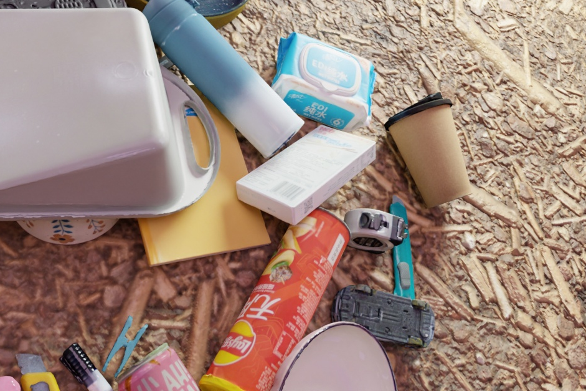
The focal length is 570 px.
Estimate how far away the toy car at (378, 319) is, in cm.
64.5
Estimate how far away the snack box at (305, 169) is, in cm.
65.6
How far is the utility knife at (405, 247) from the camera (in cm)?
70.3
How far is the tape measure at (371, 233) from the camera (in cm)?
66.8
